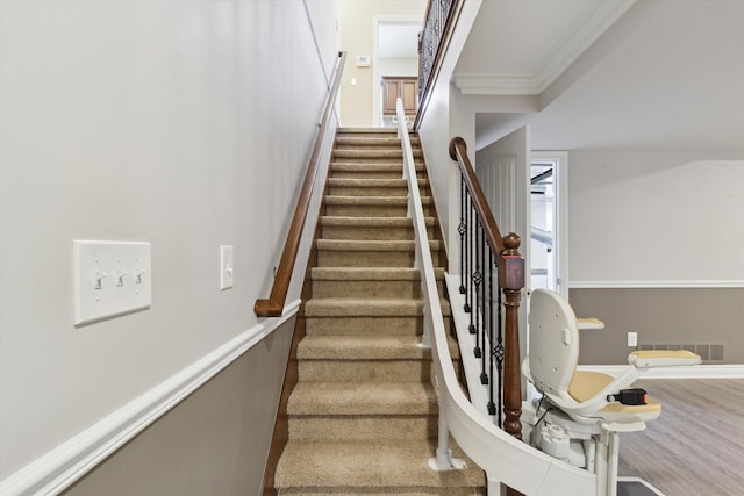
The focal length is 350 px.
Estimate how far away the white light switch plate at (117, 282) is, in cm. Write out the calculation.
Opposite edges: (86, 239), (86, 324)
True span ≈ 14.0 cm
Span in pixels = 324 − 239 = 85 px
Depth = focal length × true span ÷ span in pixels = 350 × 14.0 ÷ 85 = 57.6 cm
